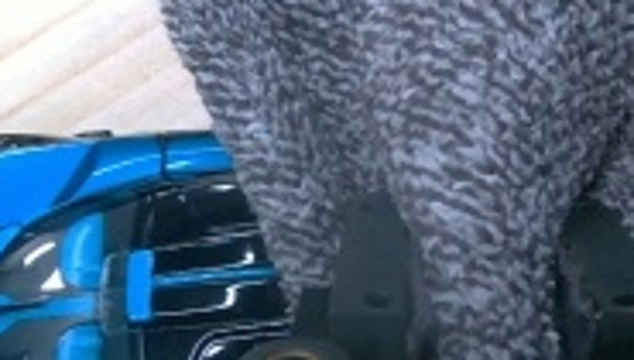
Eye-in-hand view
Looking at this photo, what's the depth of the grey towel at [498, 101]? It's about 86 millimeters away.
Find which of the point at [556, 166] and the blue toy car at [42, 306] lies farther from the camera. The blue toy car at [42, 306] sits farther back.
For this image, determine the depth of the point at [128, 152]. Roughly 142 millimeters.
When you look at this photo, can you tell me which of the two, the point at [135, 29] or the point at [591, 114], is positioned farther away from the camera that took it? I'd go with the point at [135, 29].
Under 40 millimeters from the camera, the point at [385, 306]? Reply YES or NO. NO
